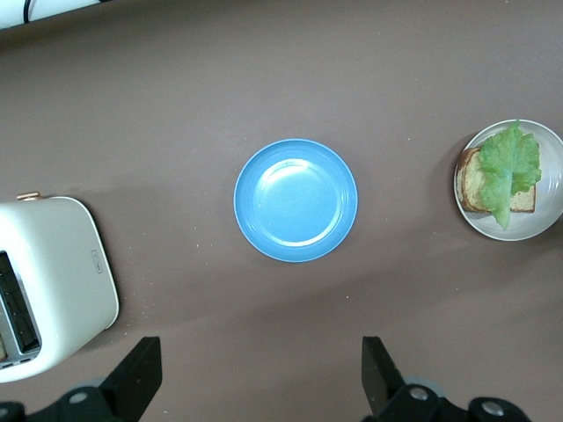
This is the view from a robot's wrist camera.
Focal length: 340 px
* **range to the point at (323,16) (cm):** 54.6
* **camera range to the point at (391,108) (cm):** 56.0
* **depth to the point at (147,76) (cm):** 54.8
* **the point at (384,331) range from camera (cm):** 59.1
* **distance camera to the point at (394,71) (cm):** 55.5
